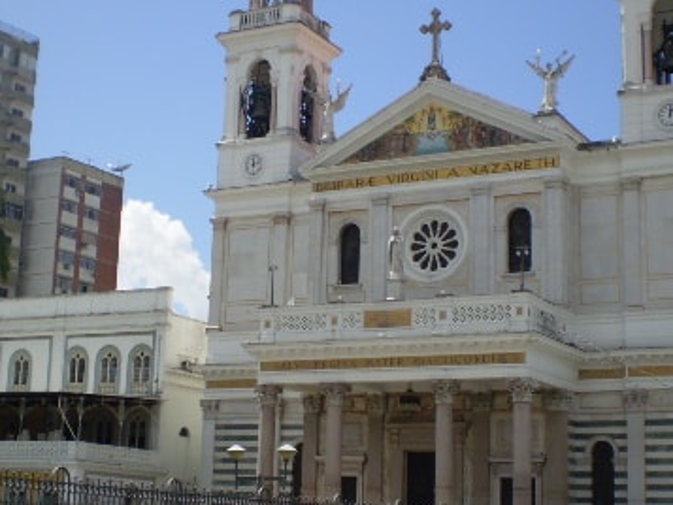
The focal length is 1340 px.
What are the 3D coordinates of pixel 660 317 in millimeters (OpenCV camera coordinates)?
(10523, 2100, 43843)

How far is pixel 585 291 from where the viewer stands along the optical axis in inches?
1797

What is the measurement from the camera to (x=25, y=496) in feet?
66.6

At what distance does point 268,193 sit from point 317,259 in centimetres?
409

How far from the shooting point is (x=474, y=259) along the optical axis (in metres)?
46.4

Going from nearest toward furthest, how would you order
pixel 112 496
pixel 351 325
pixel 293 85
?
pixel 112 496 → pixel 351 325 → pixel 293 85

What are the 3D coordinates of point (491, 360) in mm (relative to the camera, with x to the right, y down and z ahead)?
(4728, 3311, 41246)

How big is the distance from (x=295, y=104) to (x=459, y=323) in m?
14.5

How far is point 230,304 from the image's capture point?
51500 mm

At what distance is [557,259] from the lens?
45.1 meters

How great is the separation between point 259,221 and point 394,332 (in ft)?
36.4

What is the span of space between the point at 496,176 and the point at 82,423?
2283cm

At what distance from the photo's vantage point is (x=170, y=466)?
2321 inches

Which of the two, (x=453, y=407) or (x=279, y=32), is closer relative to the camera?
(x=453, y=407)

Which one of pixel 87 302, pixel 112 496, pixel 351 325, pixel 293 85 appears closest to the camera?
pixel 112 496

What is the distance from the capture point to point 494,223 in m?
46.4

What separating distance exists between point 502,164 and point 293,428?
1217 cm

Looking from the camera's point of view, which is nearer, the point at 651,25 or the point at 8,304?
the point at 651,25

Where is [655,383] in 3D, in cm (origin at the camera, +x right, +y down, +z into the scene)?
(1022, 419, 4342)

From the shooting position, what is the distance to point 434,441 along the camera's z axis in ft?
151

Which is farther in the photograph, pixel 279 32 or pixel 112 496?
pixel 279 32

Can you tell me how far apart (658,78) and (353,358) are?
14.7m

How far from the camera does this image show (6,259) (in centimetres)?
3818
